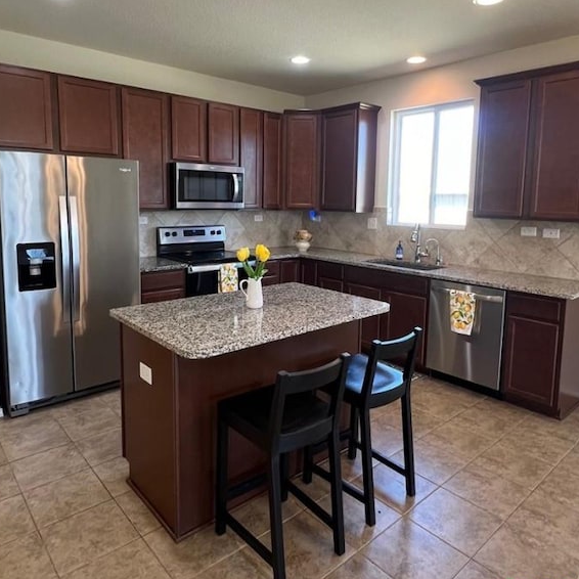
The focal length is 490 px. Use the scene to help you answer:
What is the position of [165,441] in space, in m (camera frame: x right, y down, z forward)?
(-0.55, 0.67, 2.14)

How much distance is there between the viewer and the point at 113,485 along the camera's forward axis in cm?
251

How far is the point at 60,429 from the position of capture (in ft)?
10.2

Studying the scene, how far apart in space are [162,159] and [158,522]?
3.05 meters

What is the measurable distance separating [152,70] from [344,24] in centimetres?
198

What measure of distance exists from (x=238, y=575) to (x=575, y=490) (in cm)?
178

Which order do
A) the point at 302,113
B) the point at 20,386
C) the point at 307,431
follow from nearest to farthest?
the point at 307,431 < the point at 20,386 < the point at 302,113

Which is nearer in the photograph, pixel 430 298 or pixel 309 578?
pixel 309 578

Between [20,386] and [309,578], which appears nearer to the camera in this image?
[309,578]

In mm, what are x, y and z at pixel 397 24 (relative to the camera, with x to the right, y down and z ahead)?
(736, -1809, 3315)

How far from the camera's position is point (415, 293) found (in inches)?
160

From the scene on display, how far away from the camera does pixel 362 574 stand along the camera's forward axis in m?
1.92

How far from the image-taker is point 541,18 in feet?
10.4

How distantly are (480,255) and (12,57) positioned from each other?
4.04 meters

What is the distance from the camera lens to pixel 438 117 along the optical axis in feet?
14.7

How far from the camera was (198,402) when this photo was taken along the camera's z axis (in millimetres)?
2120

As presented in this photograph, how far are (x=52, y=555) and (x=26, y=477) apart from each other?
710 mm

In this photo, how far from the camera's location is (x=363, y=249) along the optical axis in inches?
206

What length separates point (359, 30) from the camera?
346cm

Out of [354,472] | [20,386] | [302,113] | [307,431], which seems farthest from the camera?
[302,113]

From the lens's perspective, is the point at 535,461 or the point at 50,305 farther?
the point at 50,305

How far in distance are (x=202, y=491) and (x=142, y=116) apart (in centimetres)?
315

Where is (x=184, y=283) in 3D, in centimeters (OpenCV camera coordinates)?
(-89, -5, 413)
